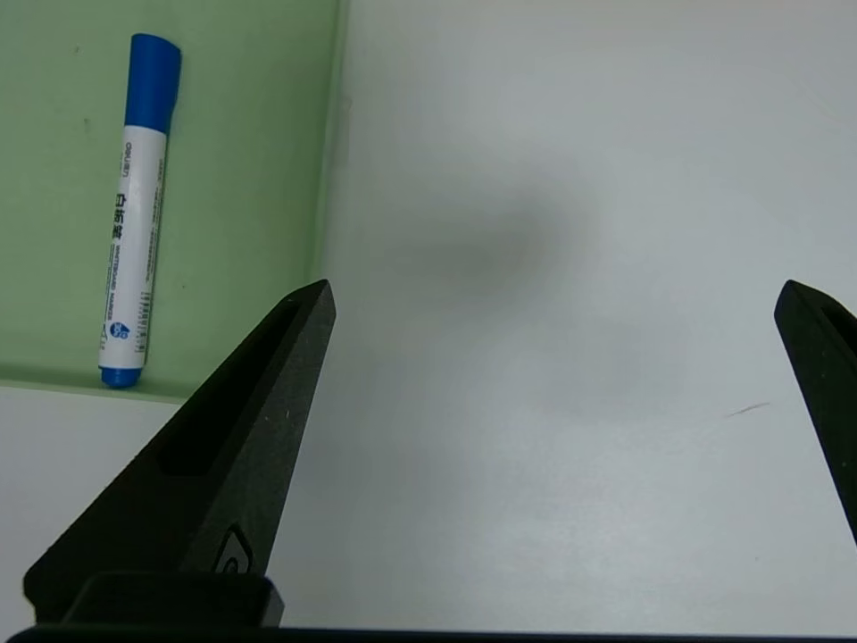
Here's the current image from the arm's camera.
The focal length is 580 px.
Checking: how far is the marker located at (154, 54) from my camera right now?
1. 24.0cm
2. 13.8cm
1
